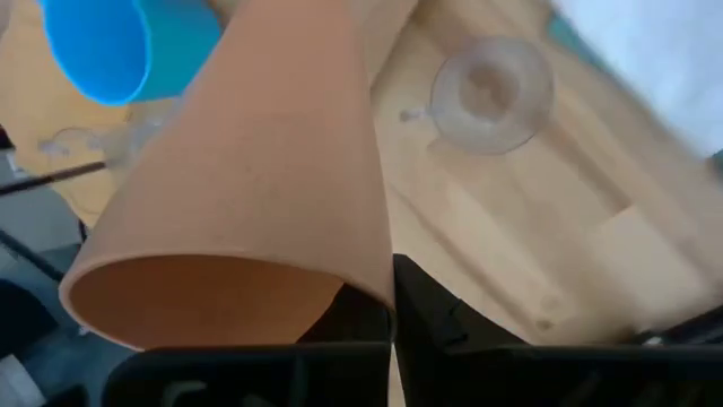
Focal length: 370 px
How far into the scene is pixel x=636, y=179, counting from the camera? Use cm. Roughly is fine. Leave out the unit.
29
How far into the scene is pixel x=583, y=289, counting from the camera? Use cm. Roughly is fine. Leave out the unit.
34
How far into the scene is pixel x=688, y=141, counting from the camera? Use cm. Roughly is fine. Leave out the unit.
25
